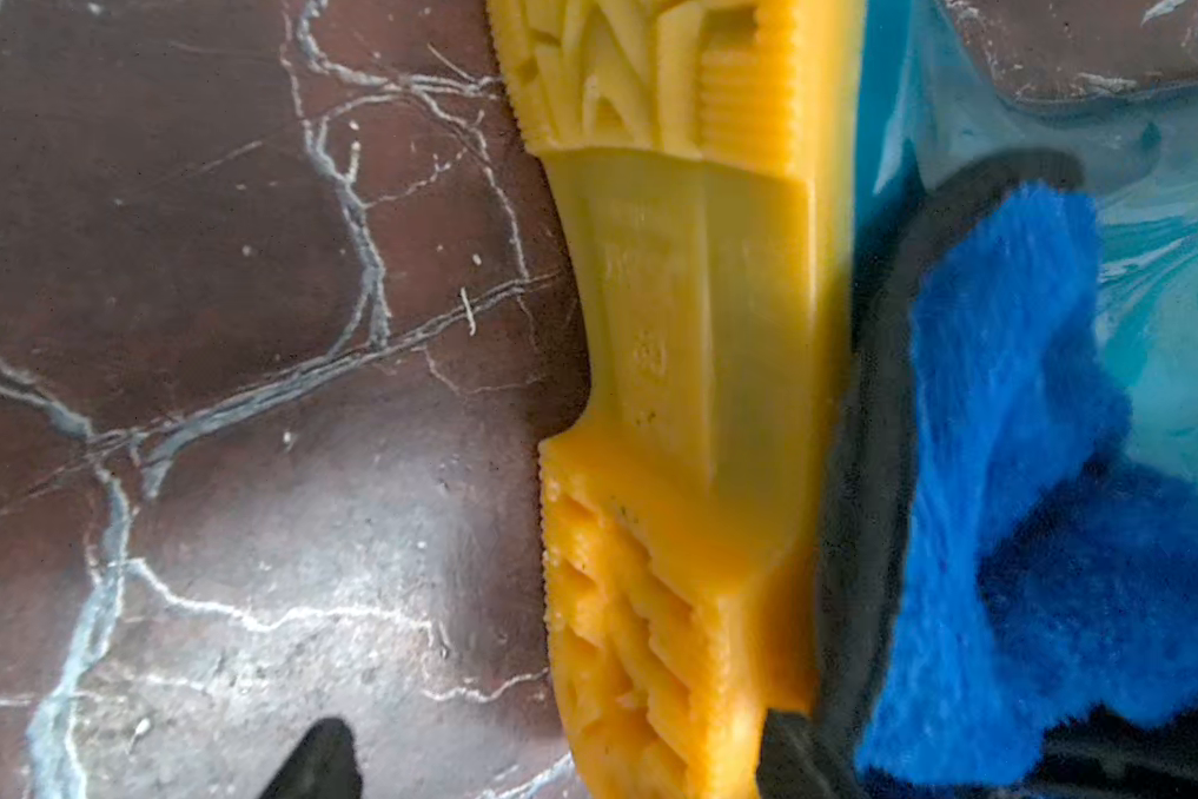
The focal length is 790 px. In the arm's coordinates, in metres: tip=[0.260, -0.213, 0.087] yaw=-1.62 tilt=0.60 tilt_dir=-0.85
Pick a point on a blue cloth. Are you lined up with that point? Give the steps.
Blue cloth: pixel (1006, 450)
Spot straight below the gripper: (396, 543)
Error right in the picture ≈ 0.064 m
Error up in the picture ≈ 0.029 m
Picture right, in the arm's axes = (cos(yaw), sin(yaw)) = (cos(-1.62), sin(-1.62)) = (-0.049, -0.999)
Picture up, in the arm's axes = (-sin(yaw), cos(yaw)) = (0.999, -0.049)
Move = error right × picture right + error up × picture up = 0.064 × (-0.049, -0.999) + 0.029 × (0.999, -0.049) = (0.026, -0.065) m
Goal = tip + move = (0.260, -0.213) + (0.026, -0.065) = (0.286, -0.278) m
Distance to move = √(0.026² + (-0.065)²) = 0.070 m
Lined up (within 0.02 m)? 0.070 ≥ 0.02, so no
